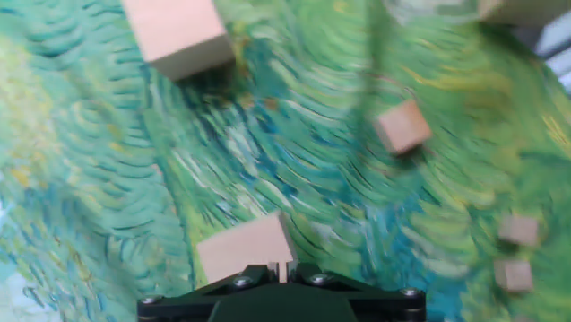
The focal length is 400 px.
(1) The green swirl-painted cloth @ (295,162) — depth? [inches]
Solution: 13.4 inches
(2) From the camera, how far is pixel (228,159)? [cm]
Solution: 34.2 centimeters
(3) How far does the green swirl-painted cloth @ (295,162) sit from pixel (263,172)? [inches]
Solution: 1.1 inches
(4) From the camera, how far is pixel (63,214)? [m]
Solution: 0.341 meters
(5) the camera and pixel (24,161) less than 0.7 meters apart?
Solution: Yep
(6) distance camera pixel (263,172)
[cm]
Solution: 34.1 centimeters
